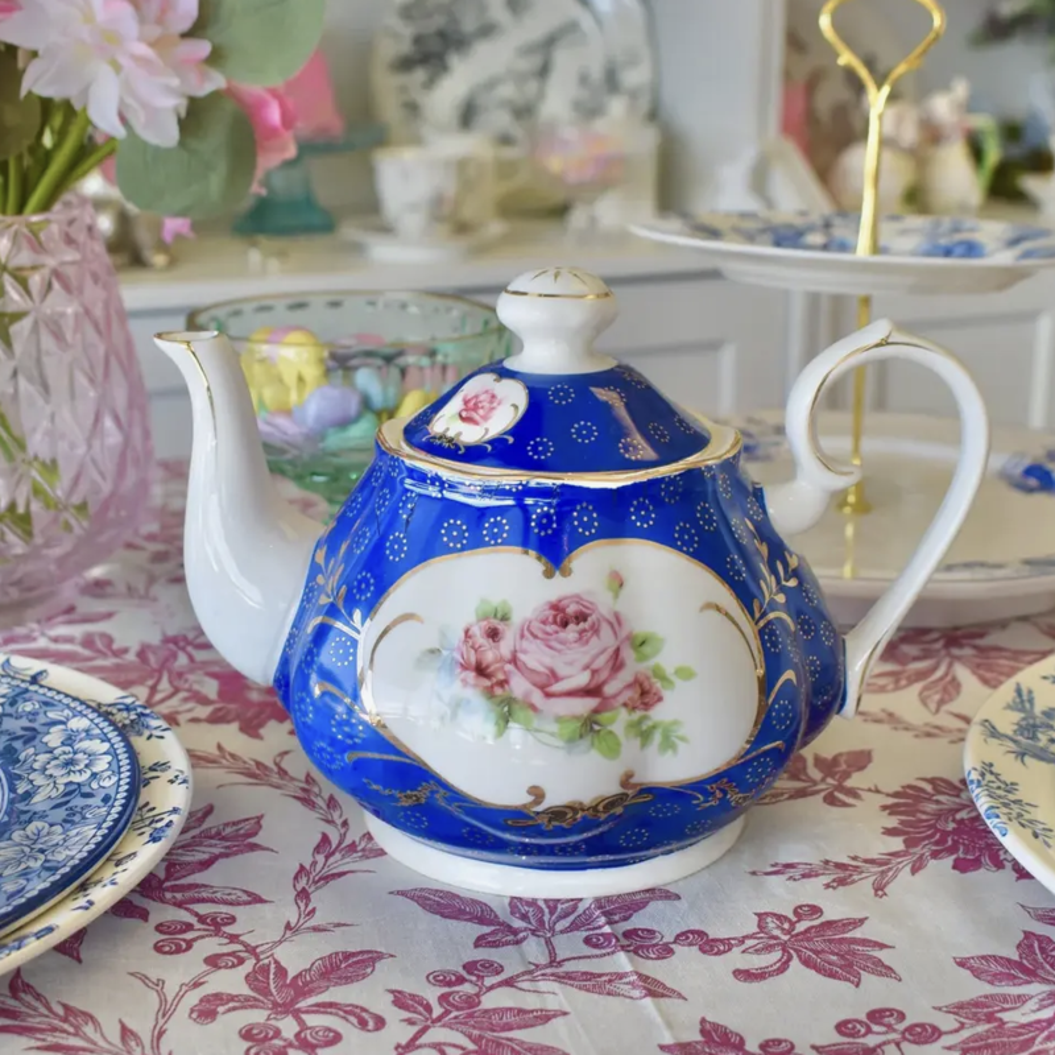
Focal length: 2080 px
Check the length of the teapot lid. Report lengths in inches.
Answer:
about 3.6 inches
Find the distance between the pastel easter egg at [329, 409] and the camera. Report lengths in inches.
Answer:
about 31.8 inches
Is the teapot at [546, 604] more than 20 inches in width?
Answer:
no
I'd like to know the distance between the teacup at [479, 173] and the teapot at [546, 604]. Report lengths in inches.
Answer:
about 35.4 inches
